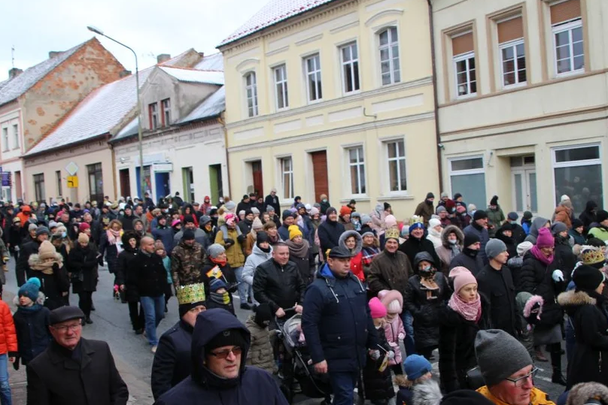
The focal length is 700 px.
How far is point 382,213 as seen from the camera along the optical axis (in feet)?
59.6

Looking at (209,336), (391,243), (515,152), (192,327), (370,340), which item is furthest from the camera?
(515,152)

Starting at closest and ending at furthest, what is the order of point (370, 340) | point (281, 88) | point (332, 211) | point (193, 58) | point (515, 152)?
1. point (370, 340)
2. point (332, 211)
3. point (515, 152)
4. point (281, 88)
5. point (193, 58)

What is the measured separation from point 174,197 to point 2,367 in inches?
834

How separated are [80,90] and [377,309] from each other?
153ft

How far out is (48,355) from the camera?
4.88 meters

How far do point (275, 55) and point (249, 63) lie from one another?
1682mm

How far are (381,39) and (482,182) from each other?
6.18 m

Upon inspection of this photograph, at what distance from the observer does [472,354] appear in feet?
22.5

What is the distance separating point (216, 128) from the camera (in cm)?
3035

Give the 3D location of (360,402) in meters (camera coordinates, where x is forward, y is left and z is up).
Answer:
(6.98, -0.57, -2.02)

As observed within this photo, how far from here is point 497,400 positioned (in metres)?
3.27

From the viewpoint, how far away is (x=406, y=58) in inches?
840

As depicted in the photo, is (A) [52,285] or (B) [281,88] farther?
(B) [281,88]

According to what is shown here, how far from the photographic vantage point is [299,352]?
728 cm

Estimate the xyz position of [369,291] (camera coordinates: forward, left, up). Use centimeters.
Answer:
(853, -80, -110)

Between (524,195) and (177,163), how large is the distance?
18737 millimetres

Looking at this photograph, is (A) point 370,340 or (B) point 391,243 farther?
(B) point 391,243

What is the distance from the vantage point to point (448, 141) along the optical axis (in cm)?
2022

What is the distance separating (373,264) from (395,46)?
14485 mm

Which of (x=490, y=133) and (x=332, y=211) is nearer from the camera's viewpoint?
(x=332, y=211)

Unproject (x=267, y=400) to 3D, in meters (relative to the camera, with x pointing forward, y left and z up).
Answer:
(3.25, 0.17, -0.93)

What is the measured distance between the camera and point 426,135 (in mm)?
20886
